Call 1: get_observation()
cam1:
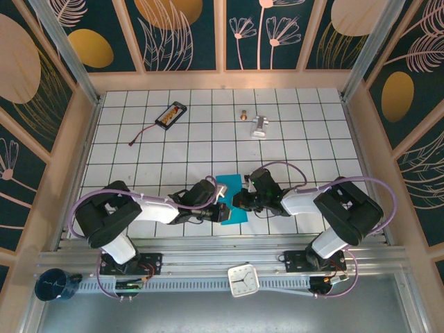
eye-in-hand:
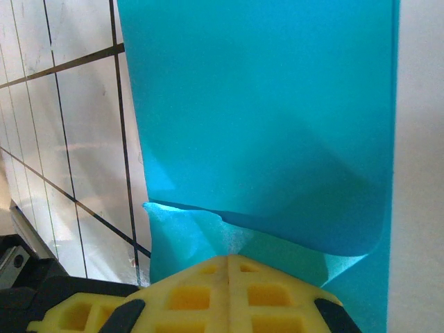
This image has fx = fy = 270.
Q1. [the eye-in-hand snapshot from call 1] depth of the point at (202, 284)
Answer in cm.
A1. Along the camera's viewing axis, the point at (202, 284) is 7.1 cm out.

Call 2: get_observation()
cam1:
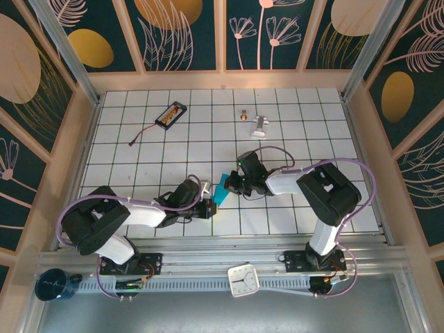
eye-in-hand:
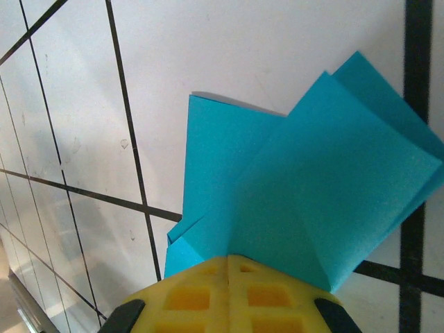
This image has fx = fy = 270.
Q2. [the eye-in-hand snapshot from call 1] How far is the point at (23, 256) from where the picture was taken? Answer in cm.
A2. Measured from the camera, the point at (23, 256) is 13.5 cm away.

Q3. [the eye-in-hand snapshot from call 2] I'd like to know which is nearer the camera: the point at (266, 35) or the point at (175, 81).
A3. Between the point at (175, 81) and the point at (266, 35), the nearer to the camera turns out to be the point at (266, 35).

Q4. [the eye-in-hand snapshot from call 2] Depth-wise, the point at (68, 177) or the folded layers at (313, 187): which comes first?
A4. Weighing the point at (68, 177) against the folded layers at (313, 187) for camera distance, the nearer is the folded layers at (313, 187).

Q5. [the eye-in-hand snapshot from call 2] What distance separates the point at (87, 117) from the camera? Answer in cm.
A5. The point at (87, 117) lies at roughly 14.2 cm from the camera.

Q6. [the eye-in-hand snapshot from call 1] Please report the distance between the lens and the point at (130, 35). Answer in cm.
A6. The distance between the lens and the point at (130, 35) is 11.1 cm.

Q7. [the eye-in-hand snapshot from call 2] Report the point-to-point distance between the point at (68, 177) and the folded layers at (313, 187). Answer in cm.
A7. A string stretched from the point at (68, 177) to the folded layers at (313, 187) would measure 17.2 cm.

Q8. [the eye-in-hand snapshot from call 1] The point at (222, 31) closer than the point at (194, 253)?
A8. Yes

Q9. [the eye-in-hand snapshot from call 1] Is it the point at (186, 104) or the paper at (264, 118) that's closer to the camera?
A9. Out of the point at (186, 104) and the paper at (264, 118), closest to the camera is the paper at (264, 118).

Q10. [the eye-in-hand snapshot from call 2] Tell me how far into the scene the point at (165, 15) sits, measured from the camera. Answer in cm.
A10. The range from the camera to the point at (165, 15) is 8.7 cm.

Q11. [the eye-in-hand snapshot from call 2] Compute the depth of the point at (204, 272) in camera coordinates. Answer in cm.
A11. The camera is separated from the point at (204, 272) by 7.8 cm.

